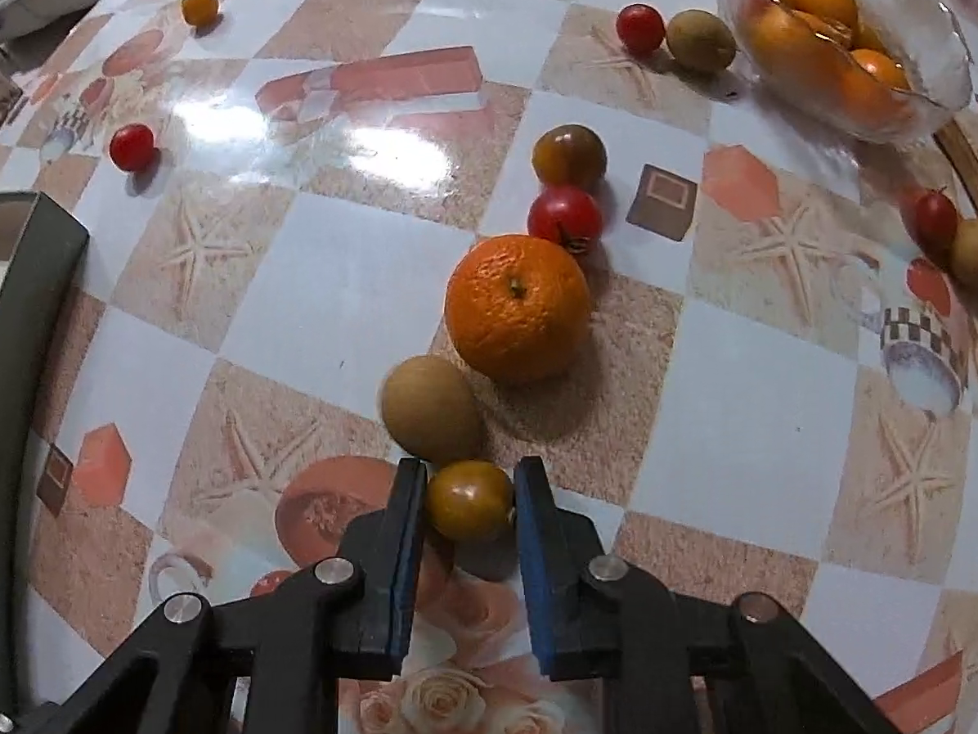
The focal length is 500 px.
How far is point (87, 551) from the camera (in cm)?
13.4
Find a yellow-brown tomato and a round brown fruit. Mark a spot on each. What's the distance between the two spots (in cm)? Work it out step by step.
Yellow-brown tomato: at (470, 500), depth ~ 11.2 cm
Round brown fruit: at (432, 407), depth ~ 11.6 cm
Gap in the image plane ~ 2.3 cm
Depth gap = 11.6 - 11.2 = 0.4 cm
Straight-line distance = sqrt(gap in the image plane**2 + depth gap**2) = sqrt(2.3**2 + 0.4**2) = 2.3 cm
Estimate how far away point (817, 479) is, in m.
0.117
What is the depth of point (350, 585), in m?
0.075
